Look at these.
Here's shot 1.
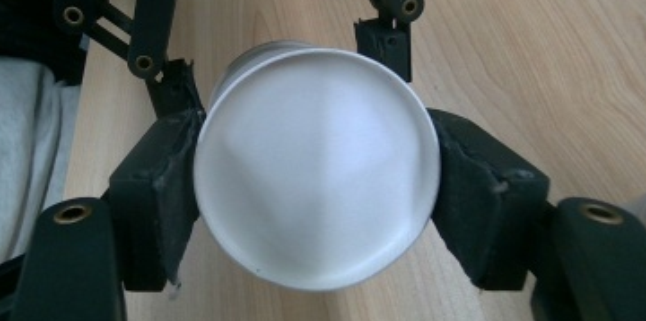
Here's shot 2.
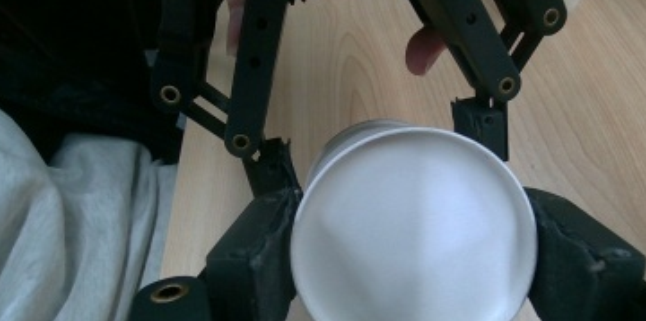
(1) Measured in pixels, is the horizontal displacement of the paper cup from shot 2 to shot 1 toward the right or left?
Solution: Left.
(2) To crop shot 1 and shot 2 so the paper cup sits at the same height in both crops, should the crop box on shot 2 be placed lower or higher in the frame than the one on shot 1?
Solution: Lower.
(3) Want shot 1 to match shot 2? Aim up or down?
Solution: Up.
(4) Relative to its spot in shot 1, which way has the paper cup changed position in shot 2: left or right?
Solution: Right.
